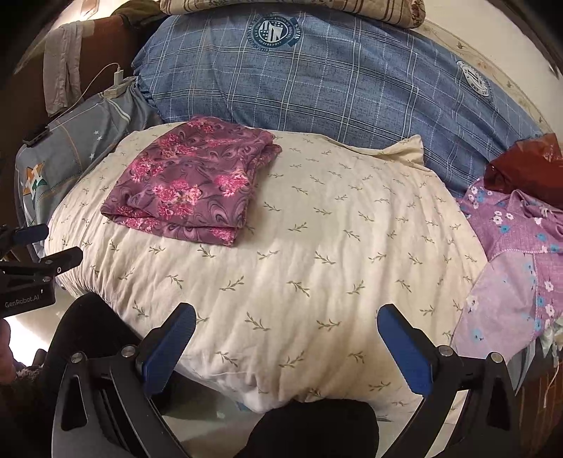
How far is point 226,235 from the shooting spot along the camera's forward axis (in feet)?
0.73

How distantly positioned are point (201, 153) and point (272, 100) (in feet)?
1.02

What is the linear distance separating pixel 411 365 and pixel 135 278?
25.8cm

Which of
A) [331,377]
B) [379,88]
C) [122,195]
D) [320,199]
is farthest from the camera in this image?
[379,88]

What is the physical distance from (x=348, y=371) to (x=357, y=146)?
0.51m

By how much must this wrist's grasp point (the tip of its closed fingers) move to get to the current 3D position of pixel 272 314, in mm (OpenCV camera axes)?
(-13, 32, 64)

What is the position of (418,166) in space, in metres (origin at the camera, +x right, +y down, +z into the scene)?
(0.328, -0.182, 0.440)

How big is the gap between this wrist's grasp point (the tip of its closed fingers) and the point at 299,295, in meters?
0.08

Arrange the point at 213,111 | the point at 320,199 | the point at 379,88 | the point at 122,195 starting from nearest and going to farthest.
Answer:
the point at 122,195, the point at 320,199, the point at 379,88, the point at 213,111

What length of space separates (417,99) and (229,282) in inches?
22.75

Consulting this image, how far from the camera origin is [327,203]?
0.31 m

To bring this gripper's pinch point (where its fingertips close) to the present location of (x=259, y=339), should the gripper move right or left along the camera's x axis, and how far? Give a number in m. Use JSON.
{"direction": "left", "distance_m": 0.024}

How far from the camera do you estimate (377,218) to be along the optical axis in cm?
30.7

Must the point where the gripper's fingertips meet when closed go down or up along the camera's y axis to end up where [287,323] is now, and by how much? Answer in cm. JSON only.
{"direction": "down", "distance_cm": 4.1}

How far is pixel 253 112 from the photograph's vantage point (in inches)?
20.02

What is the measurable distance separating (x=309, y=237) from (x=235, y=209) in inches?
3.69

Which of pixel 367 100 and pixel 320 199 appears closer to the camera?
pixel 320 199

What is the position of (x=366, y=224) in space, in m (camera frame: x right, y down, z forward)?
(0.115, -0.022, 0.294)

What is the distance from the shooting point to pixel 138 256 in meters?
0.21

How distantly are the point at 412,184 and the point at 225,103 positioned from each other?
52.4cm

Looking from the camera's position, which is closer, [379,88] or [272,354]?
[272,354]

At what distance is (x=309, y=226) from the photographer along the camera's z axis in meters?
0.27

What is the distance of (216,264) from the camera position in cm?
21.9

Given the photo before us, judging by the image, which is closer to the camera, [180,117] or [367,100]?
[367,100]

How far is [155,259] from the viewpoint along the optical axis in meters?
0.21

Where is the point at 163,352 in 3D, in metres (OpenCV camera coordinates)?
(-0.047, 0.043, 0.066)

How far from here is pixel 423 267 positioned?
0.857 feet
